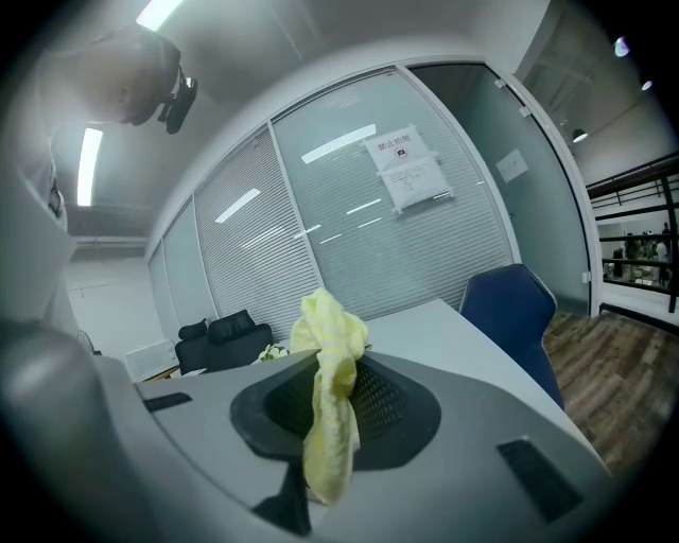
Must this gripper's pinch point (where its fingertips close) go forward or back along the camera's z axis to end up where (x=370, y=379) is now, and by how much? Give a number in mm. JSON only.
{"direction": "back", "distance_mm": 24}

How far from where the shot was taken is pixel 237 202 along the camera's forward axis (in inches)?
44.07

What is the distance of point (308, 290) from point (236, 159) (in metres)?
1.343

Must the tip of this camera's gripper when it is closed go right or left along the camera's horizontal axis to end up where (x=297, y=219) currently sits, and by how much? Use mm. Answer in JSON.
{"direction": "left", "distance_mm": 243}

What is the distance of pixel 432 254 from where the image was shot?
76.8 cm

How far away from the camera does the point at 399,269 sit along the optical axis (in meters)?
0.822

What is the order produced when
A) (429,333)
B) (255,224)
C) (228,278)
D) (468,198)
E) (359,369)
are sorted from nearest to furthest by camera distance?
(359,369) → (429,333) → (468,198) → (255,224) → (228,278)

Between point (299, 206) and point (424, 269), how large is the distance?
83.1 cm

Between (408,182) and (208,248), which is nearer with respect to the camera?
(408,182)

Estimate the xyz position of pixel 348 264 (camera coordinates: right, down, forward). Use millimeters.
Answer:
(62, -27, 899)

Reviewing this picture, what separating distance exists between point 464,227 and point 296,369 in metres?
0.980

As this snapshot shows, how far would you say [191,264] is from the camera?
135.6 cm

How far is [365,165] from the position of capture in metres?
0.831

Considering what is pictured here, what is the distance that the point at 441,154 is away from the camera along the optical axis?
699 millimetres

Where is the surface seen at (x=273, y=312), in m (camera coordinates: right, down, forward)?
(-0.453, 0.303, 1.063)

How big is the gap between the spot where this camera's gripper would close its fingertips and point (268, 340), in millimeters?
1064

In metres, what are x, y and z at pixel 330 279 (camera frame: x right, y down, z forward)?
(-0.041, 0.059, 0.935)

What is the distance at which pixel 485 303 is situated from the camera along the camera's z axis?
544mm

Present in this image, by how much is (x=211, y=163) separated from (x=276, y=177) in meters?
0.957

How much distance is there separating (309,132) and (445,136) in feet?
2.921

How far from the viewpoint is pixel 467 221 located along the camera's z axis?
0.699 metres

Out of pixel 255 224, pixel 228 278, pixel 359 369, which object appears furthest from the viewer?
pixel 228 278

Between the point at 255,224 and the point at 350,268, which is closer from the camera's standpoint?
the point at 350,268

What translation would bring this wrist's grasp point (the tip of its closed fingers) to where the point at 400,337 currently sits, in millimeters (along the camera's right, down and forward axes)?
(240, 200, 436)

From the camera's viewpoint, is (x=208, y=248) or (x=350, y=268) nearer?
(x=350, y=268)

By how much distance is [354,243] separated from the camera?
88.2 cm

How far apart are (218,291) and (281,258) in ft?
2.607
